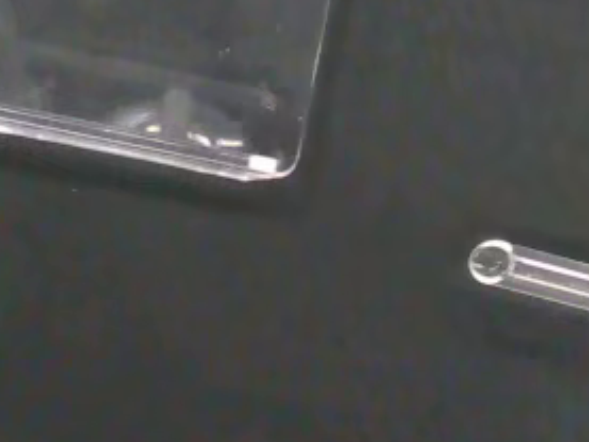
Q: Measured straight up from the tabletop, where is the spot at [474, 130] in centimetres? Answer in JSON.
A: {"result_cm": 0.0}
